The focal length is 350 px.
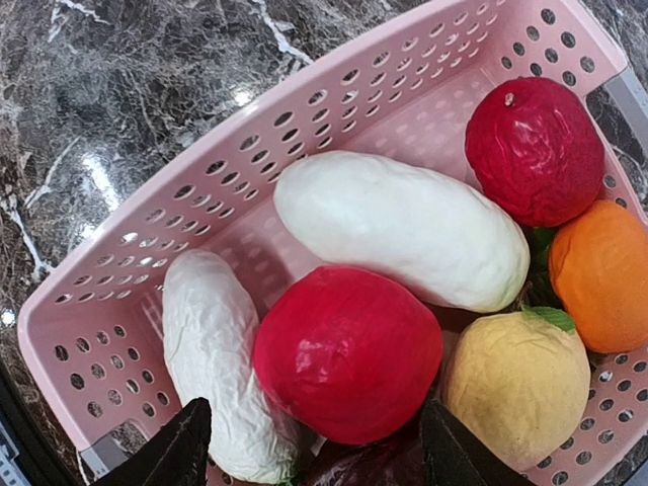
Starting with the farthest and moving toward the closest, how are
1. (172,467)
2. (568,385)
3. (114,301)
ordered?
(114,301)
(568,385)
(172,467)

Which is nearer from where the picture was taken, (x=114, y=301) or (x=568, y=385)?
(x=568, y=385)

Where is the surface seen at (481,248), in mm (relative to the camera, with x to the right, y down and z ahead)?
(68, 2, 130)

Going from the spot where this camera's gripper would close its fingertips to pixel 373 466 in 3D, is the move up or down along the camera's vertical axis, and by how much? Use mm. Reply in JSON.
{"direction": "down", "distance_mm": 42}

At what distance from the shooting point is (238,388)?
0.444 feet

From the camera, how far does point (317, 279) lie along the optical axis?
133 millimetres

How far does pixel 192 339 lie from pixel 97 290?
5.3cm

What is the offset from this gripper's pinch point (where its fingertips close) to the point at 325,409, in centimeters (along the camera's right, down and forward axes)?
(0.3, 0.5, 1.7)

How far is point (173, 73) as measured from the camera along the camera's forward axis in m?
0.196

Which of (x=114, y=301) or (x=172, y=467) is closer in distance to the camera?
(x=172, y=467)

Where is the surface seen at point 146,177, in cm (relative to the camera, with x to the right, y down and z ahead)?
(-10.4, -4.1, 19.4)

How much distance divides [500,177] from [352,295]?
0.277 ft

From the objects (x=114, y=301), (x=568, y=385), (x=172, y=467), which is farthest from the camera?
(x=114, y=301)

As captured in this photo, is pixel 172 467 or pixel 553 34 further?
pixel 553 34

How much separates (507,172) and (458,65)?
7.7cm

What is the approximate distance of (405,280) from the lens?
13.9 centimetres

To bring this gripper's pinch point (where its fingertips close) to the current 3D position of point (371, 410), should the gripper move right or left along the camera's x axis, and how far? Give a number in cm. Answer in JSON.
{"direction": "right", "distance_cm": 1.9}

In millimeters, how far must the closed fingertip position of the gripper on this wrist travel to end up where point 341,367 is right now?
21

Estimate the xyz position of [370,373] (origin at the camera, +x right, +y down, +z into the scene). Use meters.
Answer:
(0.018, 0.043, 0.109)

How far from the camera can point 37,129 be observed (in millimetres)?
201

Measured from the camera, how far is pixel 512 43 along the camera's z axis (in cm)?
14.5

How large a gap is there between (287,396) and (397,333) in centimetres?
4.5

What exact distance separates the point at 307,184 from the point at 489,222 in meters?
0.078

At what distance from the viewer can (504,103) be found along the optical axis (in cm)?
12.5

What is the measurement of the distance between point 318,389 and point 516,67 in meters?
0.191

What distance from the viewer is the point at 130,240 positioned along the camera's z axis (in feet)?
0.403

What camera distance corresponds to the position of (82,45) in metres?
0.202
